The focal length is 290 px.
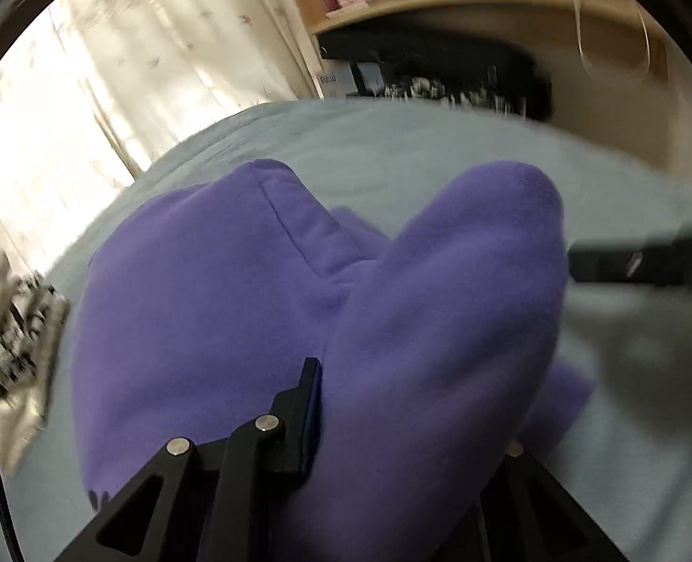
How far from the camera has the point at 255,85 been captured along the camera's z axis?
0.912 m

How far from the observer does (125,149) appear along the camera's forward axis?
0.824m

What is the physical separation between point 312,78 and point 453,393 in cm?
133.4

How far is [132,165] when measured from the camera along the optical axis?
881 mm

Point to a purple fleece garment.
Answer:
(229, 308)

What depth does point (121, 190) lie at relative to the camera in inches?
34.86

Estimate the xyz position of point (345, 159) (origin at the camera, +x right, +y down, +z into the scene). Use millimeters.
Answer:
(0, -150, 335)

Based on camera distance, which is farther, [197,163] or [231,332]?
[197,163]

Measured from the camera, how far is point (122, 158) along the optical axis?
32.98 inches

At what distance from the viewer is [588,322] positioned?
11.7cm

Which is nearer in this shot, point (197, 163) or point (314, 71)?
point (197, 163)

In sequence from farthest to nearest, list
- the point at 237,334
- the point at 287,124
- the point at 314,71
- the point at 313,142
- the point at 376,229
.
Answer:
the point at 314,71 → the point at 287,124 → the point at 313,142 → the point at 376,229 → the point at 237,334

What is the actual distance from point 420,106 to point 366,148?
0.642ft

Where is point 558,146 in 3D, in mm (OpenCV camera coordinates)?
(261, -170, 257)

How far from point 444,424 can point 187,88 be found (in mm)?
1273

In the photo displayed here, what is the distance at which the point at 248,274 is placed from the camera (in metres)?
0.127

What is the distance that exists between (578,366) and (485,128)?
1.094 feet

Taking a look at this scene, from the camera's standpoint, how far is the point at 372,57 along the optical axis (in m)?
0.707
